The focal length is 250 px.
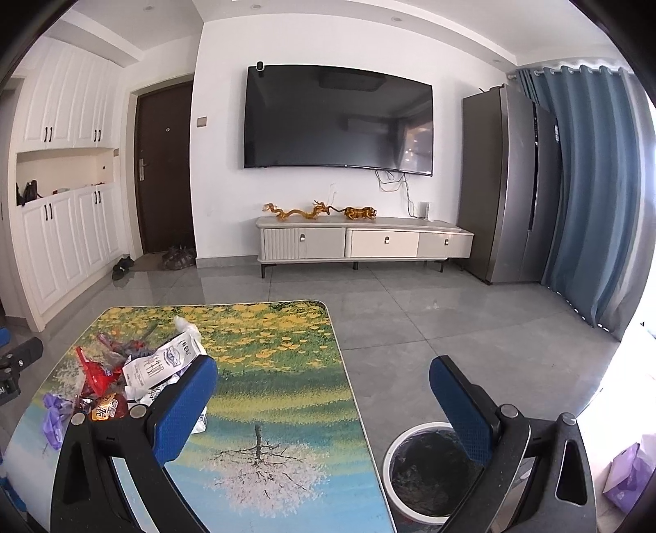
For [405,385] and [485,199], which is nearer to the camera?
[405,385]

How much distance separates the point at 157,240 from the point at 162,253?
0.676 feet

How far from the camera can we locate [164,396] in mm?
71

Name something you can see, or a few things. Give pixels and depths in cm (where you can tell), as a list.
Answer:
- blue pleated curtain [591,197]
- grey glossy floor tiles [472,328]: 126.6 cm

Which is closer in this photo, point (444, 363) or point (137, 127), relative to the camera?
point (444, 363)

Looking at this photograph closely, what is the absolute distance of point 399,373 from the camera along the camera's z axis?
38.39 inches

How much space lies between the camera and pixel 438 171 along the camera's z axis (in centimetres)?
196.0

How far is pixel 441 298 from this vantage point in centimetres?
160.8

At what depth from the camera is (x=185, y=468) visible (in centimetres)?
19.6

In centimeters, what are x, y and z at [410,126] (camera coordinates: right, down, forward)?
(72.0, -132.3, 170.7)

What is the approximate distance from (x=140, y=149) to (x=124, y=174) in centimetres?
33.9

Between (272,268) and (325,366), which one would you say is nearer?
(325,366)

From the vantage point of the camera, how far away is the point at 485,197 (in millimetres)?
1733

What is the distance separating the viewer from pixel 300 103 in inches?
60.54

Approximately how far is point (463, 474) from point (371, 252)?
64.31 inches

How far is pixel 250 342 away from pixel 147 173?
2.800m

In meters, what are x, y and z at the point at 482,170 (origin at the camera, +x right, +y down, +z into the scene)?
(1.363, -0.996, 1.692)

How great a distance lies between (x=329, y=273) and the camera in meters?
1.942
